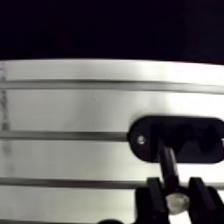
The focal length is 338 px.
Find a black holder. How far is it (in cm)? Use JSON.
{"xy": [210, 139], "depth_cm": 31.0}
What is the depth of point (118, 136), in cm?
33.2
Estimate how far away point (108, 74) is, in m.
0.307
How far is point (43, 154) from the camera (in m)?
0.331
